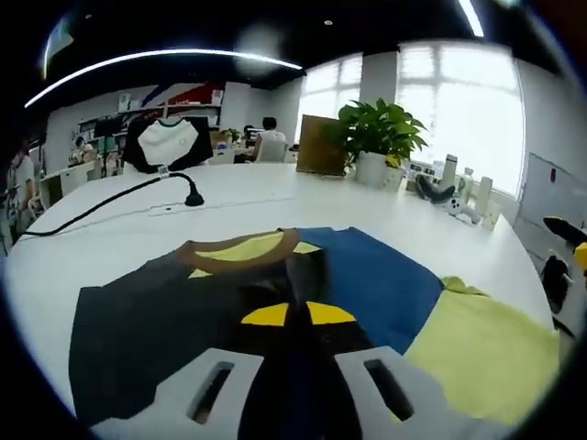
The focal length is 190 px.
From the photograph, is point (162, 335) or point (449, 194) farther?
point (449, 194)

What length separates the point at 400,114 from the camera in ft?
1.903

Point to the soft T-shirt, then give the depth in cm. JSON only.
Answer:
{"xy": [367, 284], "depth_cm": 15.8}

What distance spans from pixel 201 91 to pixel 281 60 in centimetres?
226.2

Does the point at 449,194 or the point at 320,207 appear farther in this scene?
the point at 449,194

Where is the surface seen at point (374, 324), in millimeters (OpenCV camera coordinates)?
(54, 77, 116)

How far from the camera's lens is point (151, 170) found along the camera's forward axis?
0.610 m

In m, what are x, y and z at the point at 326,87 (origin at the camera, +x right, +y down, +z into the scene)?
(0.505, -2.446, 3.004)

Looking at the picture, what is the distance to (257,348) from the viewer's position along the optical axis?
62 millimetres

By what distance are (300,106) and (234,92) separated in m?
1.904

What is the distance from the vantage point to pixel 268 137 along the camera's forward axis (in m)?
2.378

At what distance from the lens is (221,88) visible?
3796 millimetres

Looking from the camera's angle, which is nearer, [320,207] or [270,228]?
[270,228]

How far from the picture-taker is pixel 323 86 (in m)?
3.072

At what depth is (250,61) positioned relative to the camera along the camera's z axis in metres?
3.146

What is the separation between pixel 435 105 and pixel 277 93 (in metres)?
4.131

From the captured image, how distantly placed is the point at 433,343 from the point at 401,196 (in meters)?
0.580

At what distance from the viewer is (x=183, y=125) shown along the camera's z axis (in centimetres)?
76.2
